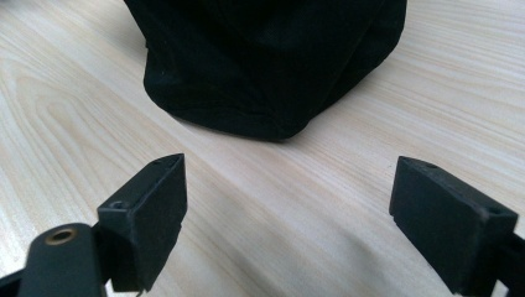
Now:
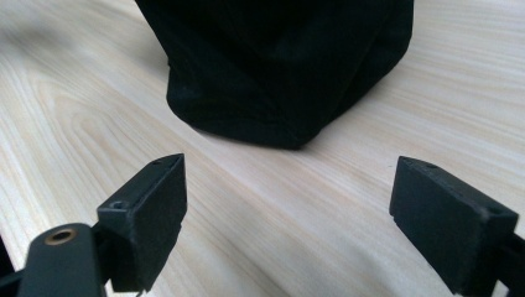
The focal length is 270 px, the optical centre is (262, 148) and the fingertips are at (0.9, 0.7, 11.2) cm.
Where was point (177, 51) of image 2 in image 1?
[155, 30]
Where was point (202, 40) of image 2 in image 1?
[181, 20]
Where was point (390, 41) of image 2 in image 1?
[383, 32]
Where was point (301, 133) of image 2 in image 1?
[288, 125]
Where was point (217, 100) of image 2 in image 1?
[198, 88]
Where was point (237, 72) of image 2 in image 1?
[220, 57]
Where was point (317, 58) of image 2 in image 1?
[307, 46]
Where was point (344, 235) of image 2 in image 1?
[330, 233]
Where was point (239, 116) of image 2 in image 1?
[222, 106]
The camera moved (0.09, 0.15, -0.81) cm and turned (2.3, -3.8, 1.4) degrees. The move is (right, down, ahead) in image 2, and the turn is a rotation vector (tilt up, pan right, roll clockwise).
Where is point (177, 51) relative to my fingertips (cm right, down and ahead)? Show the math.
Match in image 1: (155, 30)
Lens distortion: small
Corrected for the turn = (155, 30) rotated by (-2.3, 3.8, -1.4) degrees = (174, 48)
Disparity in x = 174 - 177 = -3 px, too small to triangulate
Depth by eye ~ 14.3 cm
Right of the camera = (x - centre x) * depth / focal length = (177 - 262) * 14.3 / 270 = -4.5 cm
Down from the camera = (y - centre y) * depth / focal length = (51 - 148) * 14.3 / 270 = -5.1 cm
From the fingertips = (right, down, depth) - fingertips = (-4.5, -5.1, 14.3) - (0.9, 0.7, 11.2) = (-5.4, -5.8, 3.1) cm
Between the fingers? no
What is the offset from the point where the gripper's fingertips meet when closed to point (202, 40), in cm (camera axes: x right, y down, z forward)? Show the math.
Match in image 1: (181, 20)
Lens distortion: small
Corrected for the turn = (181, 20) rotated by (-2.3, 3.8, -1.4) degrees = (199, 37)
Disparity in x = 199 - 202 = -3 px, too small to triangulate
Depth by eye ~ 13.3 cm
Right of the camera = (x - centre x) * depth / focal length = (202 - 262) * 13.3 / 270 = -3.0 cm
Down from the camera = (y - centre y) * depth / focal length = (40 - 148) * 13.3 / 270 = -5.3 cm
From the fingertips = (right, down, depth) - fingertips = (-3.0, -5.3, 13.3) - (0.9, 0.7, 11.2) = (-3.9, -6.0, 2.1) cm
Between the fingers? no
